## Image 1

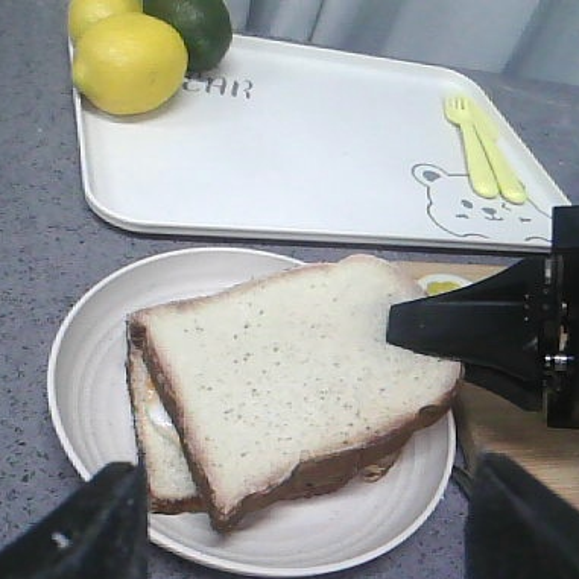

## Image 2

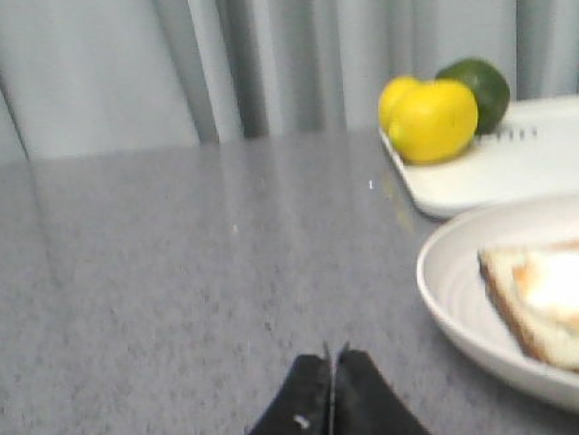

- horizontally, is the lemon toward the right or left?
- right
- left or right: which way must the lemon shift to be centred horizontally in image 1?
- right
